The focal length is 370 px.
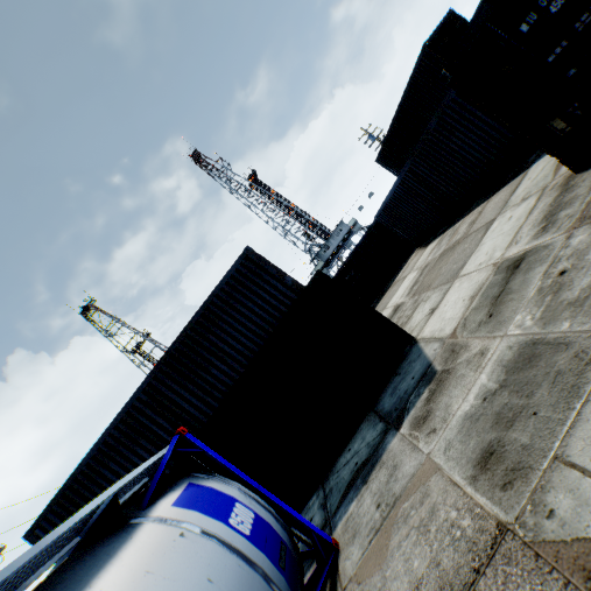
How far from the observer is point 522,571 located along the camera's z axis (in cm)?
257

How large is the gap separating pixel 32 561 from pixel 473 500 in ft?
12.4

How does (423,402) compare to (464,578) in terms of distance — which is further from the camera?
(423,402)

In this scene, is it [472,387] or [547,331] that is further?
[472,387]

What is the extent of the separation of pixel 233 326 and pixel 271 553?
9.72 m

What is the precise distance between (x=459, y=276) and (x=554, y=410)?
620 centimetres

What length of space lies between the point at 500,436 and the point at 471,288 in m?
4.51

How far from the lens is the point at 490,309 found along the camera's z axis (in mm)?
6077

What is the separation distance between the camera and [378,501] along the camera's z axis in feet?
17.5

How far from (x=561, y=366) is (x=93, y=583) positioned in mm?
4514

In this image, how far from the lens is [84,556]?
11.2 feet

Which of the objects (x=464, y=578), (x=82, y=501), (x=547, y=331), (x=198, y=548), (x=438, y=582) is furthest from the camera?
(x=82, y=501)

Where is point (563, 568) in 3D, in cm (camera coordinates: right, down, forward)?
(177, 180, 232)

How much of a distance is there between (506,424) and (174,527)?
3.62 meters

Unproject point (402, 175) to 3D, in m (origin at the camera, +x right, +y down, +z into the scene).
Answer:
(4.55, -5.04, 15.50)

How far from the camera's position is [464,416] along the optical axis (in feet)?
15.3

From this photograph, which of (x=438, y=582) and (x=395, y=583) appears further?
(x=395, y=583)

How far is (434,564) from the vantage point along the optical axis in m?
3.45

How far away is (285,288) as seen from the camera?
13.9 metres

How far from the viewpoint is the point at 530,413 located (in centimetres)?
355

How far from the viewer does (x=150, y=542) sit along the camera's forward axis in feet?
11.7

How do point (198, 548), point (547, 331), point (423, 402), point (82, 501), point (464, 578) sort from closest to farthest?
point (464, 578) < point (198, 548) < point (547, 331) < point (423, 402) < point (82, 501)

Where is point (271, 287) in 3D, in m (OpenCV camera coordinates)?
(-0.87, -0.28, 13.89)
